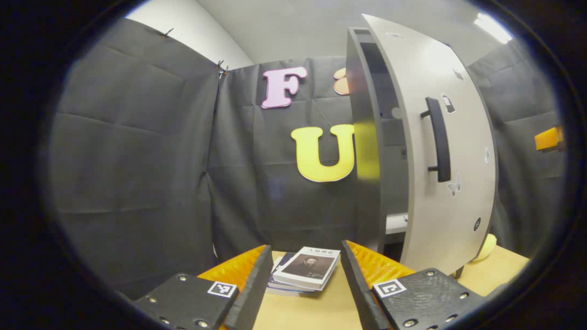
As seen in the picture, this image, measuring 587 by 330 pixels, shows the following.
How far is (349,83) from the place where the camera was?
0.624 meters

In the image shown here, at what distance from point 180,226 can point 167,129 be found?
0.548 m

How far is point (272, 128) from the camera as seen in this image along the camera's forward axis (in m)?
0.974

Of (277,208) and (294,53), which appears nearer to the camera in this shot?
(277,208)

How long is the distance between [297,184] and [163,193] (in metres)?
0.692

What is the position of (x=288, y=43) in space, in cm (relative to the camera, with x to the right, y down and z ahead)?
(-10.7, -194.4, 186.7)

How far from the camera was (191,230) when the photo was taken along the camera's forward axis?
29.14 inches

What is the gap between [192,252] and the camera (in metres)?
0.696

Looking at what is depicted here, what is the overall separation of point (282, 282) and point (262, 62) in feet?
10.144

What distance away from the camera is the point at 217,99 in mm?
1025

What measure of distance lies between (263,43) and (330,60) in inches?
61.80

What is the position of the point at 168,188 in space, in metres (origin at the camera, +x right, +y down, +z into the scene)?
(-0.603, 0.130, 0.666)

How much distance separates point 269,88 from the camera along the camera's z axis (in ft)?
3.333

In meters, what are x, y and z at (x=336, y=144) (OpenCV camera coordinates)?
(0.228, -0.121, 0.896)

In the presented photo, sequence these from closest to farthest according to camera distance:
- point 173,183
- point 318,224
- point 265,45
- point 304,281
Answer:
1. point 304,281
2. point 173,183
3. point 318,224
4. point 265,45

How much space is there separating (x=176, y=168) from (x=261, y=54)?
2414 millimetres

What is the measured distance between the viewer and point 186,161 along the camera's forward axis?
0.800 metres

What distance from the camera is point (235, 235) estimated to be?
95.0 cm

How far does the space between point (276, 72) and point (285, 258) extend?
1255 millimetres

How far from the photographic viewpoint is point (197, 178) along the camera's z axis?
0.857m

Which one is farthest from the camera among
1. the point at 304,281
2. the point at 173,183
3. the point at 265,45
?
the point at 265,45

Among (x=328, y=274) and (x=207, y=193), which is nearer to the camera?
(x=328, y=274)

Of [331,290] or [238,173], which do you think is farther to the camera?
[238,173]
